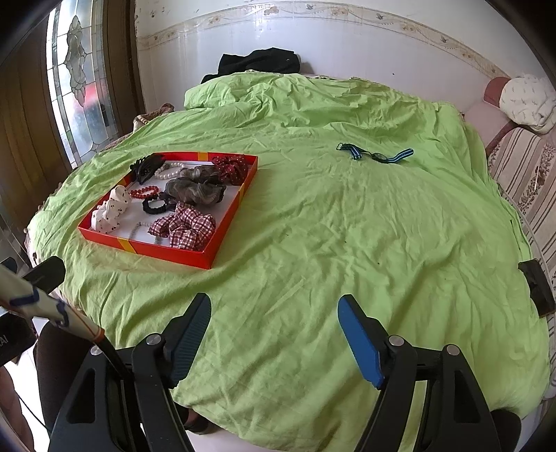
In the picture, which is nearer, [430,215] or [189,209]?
[189,209]

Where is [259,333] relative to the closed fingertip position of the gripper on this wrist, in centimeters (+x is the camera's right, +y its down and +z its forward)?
(-1.5, 5.5, 6.1)

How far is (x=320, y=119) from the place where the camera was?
56.5 cm

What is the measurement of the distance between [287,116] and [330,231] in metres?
0.47

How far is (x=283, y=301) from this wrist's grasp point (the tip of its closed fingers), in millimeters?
91

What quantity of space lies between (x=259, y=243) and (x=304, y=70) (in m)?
0.89

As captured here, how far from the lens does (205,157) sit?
41.8 cm

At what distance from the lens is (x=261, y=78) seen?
60.3cm

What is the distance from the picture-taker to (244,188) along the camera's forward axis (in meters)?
0.34

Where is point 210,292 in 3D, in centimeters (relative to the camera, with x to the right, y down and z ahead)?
(-7.0, 5.8, 21.9)

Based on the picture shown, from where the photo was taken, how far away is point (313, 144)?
19.72 inches

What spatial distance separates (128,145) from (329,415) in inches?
31.56

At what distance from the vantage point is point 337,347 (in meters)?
0.18

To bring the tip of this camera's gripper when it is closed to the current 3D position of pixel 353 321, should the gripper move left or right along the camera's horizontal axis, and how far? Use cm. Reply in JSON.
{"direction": "right", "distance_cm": 3.6}

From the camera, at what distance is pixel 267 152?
0.47m

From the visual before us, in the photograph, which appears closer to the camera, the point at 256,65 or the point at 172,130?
the point at 172,130

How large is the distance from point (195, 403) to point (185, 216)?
21.6 centimetres

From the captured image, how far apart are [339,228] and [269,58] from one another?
786 millimetres

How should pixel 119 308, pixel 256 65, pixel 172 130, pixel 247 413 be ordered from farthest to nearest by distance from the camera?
1. pixel 256 65
2. pixel 172 130
3. pixel 119 308
4. pixel 247 413

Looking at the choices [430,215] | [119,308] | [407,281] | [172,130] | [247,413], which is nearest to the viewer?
[247,413]

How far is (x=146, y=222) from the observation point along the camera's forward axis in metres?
0.28

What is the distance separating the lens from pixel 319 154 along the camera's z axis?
0.46 m

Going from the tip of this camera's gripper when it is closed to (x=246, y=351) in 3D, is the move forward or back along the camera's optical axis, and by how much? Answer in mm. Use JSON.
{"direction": "forward", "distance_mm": 49}

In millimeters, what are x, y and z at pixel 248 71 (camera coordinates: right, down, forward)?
(-95, -625, 610)

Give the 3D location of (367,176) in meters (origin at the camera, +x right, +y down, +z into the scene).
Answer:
(0.200, -0.133, 0.413)

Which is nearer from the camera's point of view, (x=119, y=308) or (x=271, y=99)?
(x=119, y=308)

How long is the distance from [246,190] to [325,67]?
2.558ft
